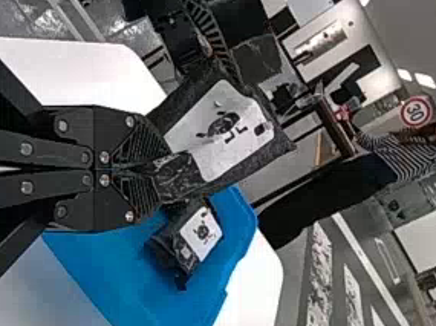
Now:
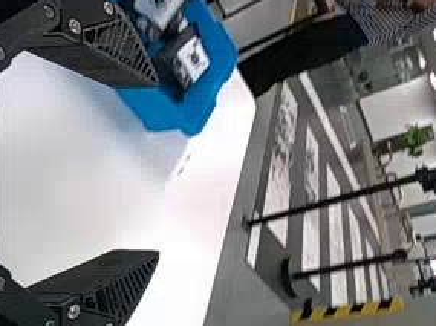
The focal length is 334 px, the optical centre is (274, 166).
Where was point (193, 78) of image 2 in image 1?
[200, 257]
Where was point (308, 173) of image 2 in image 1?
[351, 320]
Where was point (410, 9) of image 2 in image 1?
[434, 145]
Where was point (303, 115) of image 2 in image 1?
[338, 253]
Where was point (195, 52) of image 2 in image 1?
[203, 225]
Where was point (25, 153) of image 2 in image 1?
out of view
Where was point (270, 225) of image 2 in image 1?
out of view
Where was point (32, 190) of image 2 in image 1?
out of view
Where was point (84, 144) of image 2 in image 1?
out of view
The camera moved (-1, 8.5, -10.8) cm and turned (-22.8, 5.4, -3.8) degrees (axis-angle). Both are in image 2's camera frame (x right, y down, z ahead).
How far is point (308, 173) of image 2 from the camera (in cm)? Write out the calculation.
Match in image 1: (351, 320)
Lens distortion: small
With the camera's turn undone = (351, 320) rotated by (22.8, -5.4, 3.8) degrees = (308, 179)
Shift in y = 179 − 173 = 6 px, too small to triangulate
Estimated depth ≈ 389.0 cm
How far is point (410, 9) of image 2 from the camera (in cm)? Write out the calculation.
Match in image 1: (434, 145)
Lens distortion: small
With the camera's turn undone = (434, 145) rotated by (22.8, -5.4, 3.8) degrees = (416, 15)
Shift in x = 416 − 410 = 6 px, too small to triangulate
Estimated depth ≈ 193.8 cm
